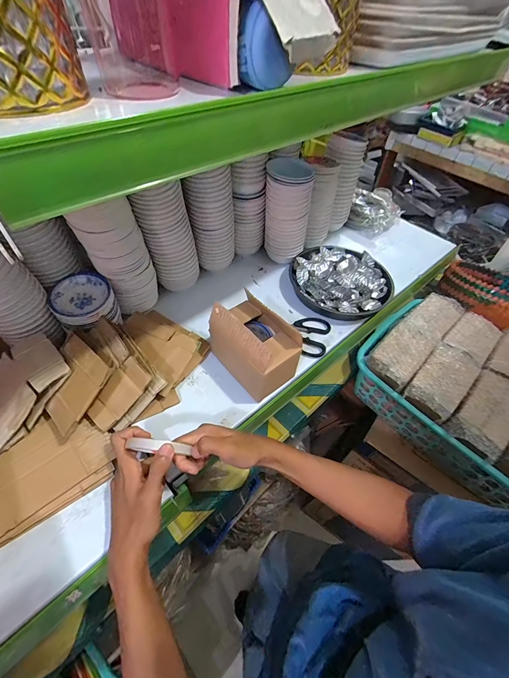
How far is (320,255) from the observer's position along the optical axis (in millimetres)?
663

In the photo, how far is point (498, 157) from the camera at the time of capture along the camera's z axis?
5.492 ft

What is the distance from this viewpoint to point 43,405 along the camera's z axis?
0.385 m

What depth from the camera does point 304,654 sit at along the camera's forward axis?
1.157 feet

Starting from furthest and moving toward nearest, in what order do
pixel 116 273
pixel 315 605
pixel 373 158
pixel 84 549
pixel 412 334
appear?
pixel 373 158 > pixel 412 334 > pixel 116 273 > pixel 315 605 > pixel 84 549

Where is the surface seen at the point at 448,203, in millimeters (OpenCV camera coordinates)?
(1336, -935, 2034)

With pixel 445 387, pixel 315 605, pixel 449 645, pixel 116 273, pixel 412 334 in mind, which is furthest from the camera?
pixel 412 334

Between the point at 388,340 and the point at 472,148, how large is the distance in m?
1.909

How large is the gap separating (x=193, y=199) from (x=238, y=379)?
0.325m

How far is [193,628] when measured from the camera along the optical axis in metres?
1.214

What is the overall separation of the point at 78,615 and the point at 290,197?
72.8 cm

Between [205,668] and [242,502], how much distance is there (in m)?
0.950

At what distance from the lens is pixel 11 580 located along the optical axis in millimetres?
333

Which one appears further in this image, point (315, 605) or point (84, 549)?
point (315, 605)

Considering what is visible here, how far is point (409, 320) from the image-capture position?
2.128 feet

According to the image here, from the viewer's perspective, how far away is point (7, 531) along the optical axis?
32.5 cm

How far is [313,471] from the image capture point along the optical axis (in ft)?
1.281

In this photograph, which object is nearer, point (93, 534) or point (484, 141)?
point (93, 534)

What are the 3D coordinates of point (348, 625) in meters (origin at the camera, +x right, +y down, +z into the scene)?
(0.112, 0.343, 0.354)

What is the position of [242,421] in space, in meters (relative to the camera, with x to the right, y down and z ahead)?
(-0.018, 0.126, 0.450)

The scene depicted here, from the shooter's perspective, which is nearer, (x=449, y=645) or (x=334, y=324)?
(x=449, y=645)

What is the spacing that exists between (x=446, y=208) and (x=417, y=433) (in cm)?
205.1

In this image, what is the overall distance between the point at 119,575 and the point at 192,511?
0.197m
